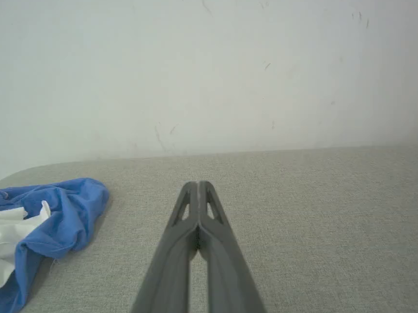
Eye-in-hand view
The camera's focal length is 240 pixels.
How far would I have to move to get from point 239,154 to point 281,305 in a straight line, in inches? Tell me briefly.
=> Going straight from point 239,154 to point 281,305 covers 10.7 in.
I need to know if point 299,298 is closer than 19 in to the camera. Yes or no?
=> Yes.
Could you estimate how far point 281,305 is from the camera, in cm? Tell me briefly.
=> Point 281,305 lies at roughly 20.4 cm from the camera.
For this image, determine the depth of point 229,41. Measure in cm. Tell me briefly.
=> Point 229,41 lies at roughly 44.4 cm from the camera.
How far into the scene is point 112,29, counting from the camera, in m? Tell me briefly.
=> Point 112,29 lies at roughly 0.427 m from the camera.
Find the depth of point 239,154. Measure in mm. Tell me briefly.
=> From the viewpoint of this photo, point 239,154 is 440 mm away.
